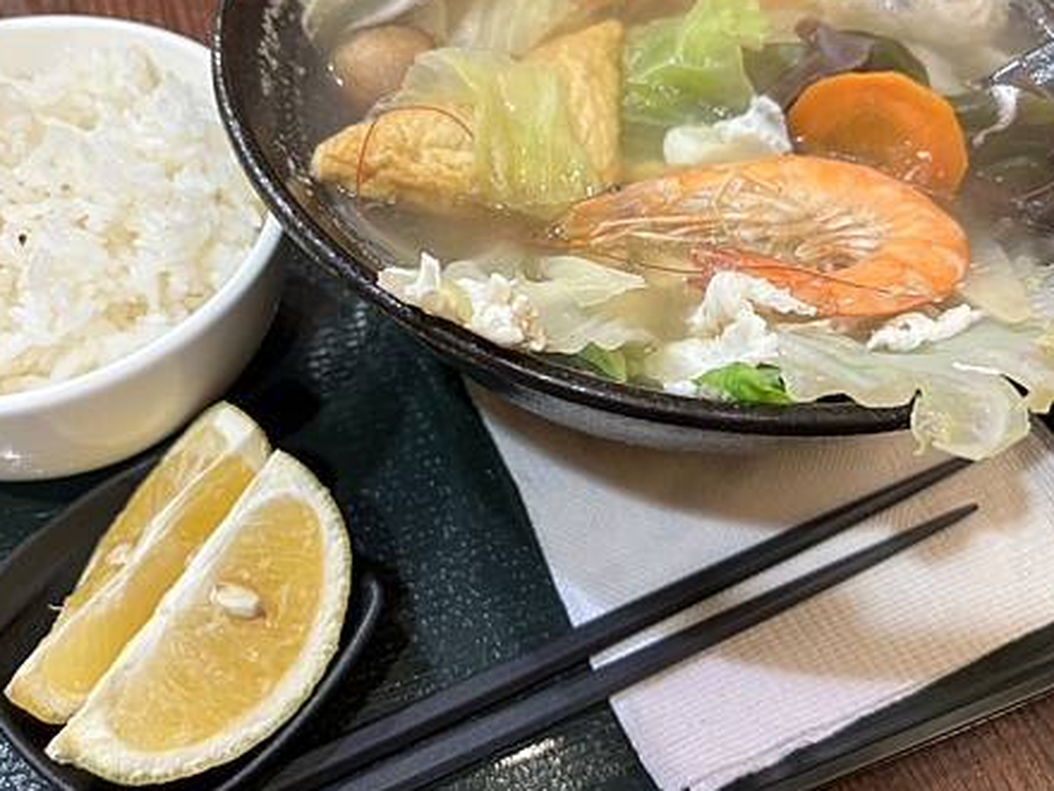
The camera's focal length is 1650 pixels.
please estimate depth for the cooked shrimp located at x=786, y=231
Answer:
Roughly 0.355 m from the viewpoint.
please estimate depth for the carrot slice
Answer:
Roughly 0.371 m from the viewpoint.
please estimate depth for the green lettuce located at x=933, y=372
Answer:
Roughly 0.308 m from the viewpoint.
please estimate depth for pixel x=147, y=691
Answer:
Roughly 0.316 m from the viewpoint.
